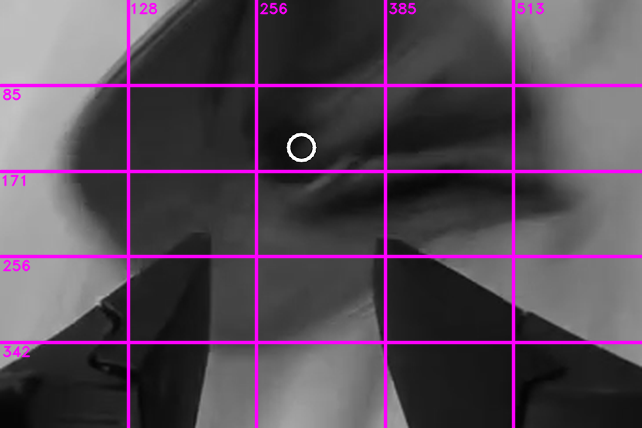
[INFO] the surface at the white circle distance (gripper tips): 18.8cm
